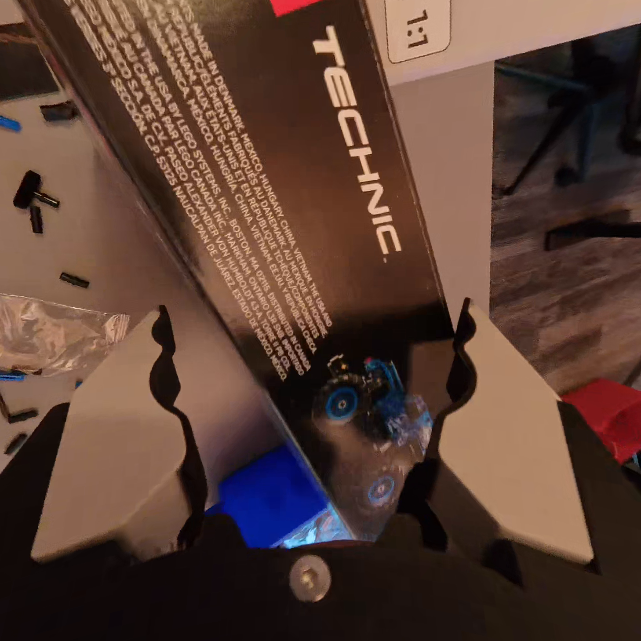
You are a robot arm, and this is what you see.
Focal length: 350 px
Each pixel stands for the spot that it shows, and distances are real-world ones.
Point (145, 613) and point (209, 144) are 9 cm apart.
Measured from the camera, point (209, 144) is 8 cm away.
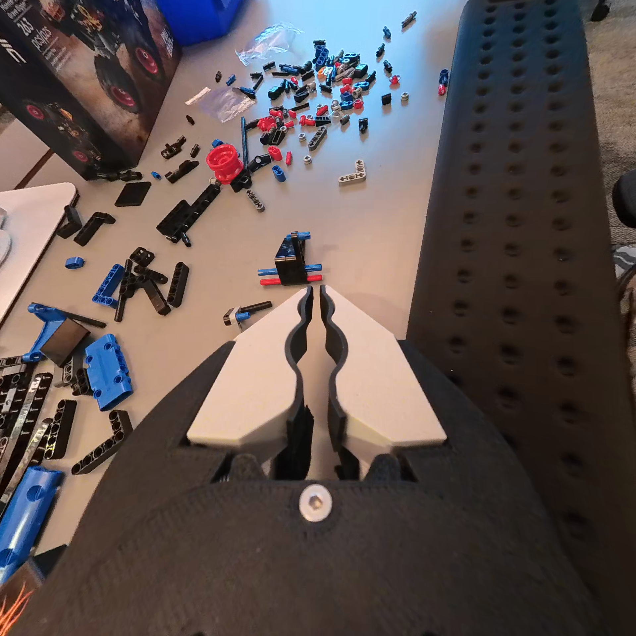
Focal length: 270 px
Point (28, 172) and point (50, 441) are 39 cm apart.
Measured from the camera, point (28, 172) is 36 cm away.
